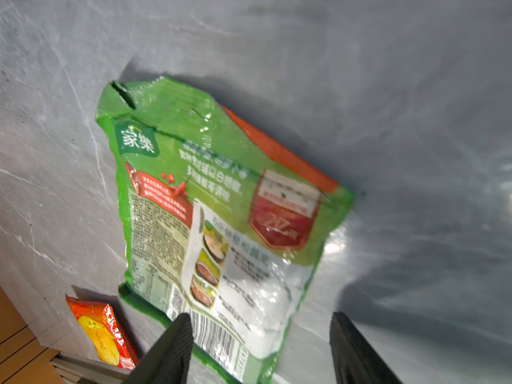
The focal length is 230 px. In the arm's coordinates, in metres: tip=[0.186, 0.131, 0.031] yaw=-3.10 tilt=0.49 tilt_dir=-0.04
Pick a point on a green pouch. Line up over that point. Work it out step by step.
Green pouch: at (230, 213)
Going straight down, the gripper lands at: (273, 306)
Gap right in the image: about -0.021 m
Gap up in the image: about 0.037 m
Image right, in the arm's axes = (cos(yaw), sin(yaw)) = (cos(-3.10), sin(-3.10)) = (-0.999, -0.042)
Image up, in the arm's axes = (-sin(yaw), cos(yaw)) = (0.042, -0.999)
Move = gap right * image right + gap up * image up = -0.021 * (-0.999, -0.042) + 0.037 * (0.042, -0.999) = (0.023, -0.036) m
Target = tip + move = (0.186, 0.131) + (0.023, -0.036) = (0.209, 0.095) m
Distance to move = sqrt(0.023^2 + (-0.036)^2) = 0.043 m
Lined up to begin with (within 0.02 m)? 0.043 >= 0.02, so no
